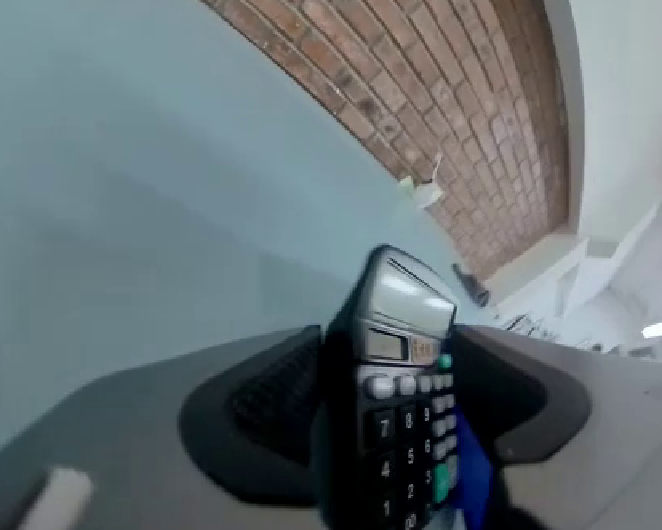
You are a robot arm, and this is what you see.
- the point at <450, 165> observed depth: 28.3 inches
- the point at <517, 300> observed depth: 57.6 inches
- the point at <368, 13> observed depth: 13.8 inches
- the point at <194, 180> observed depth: 6.0 inches
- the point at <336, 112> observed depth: 21.5 inches
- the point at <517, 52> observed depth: 15.3 inches
